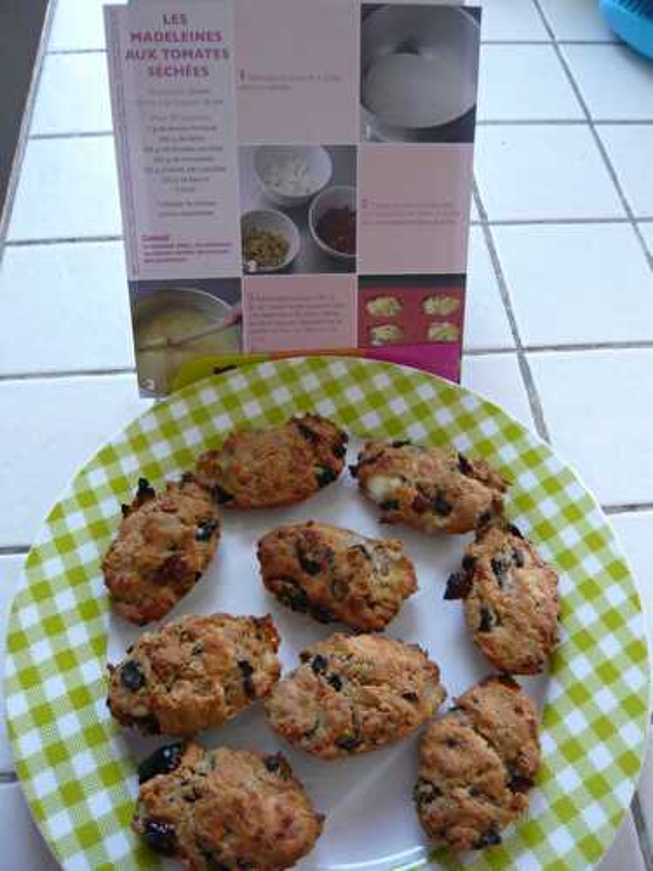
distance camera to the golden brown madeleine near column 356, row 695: 66.9cm
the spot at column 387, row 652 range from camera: 68.4cm
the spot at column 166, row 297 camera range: 76.1cm
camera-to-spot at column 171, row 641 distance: 68.0cm
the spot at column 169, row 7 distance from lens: 68.3cm
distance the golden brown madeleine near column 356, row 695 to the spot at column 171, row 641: 7.8cm
